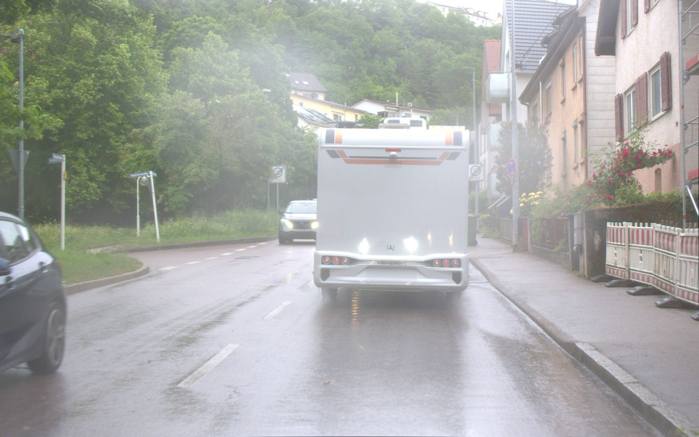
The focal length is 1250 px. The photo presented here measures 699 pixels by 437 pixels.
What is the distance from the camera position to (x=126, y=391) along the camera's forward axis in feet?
32.3

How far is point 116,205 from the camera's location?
70.5 metres

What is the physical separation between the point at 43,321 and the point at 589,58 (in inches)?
1351

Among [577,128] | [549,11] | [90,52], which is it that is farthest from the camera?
[549,11]

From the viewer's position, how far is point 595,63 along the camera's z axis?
42.1m

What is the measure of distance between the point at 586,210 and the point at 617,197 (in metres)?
2.05

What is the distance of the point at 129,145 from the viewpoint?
60181 millimetres

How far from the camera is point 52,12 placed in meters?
16.2

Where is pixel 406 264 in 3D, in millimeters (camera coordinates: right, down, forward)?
(832, 698, 17508)

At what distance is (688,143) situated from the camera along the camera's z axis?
27202 mm

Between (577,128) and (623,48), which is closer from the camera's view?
(623,48)

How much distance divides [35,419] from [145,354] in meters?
3.71

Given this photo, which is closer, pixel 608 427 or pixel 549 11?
pixel 608 427

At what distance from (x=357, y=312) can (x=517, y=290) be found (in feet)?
15.8

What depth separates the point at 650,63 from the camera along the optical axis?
3152 cm

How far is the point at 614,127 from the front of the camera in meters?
40.1

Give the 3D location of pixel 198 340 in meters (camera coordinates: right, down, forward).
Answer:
(-1.61, 1.36, 13.50)

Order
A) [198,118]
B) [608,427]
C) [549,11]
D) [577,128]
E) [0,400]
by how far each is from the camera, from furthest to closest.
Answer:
[549,11] → [198,118] → [577,128] → [0,400] → [608,427]

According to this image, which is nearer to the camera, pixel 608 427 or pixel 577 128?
pixel 608 427

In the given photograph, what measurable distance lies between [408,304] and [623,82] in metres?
24.5

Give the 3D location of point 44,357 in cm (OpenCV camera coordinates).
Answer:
(-263, 124, 1082)

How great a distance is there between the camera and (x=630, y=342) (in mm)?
12950

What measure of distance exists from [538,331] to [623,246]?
862cm
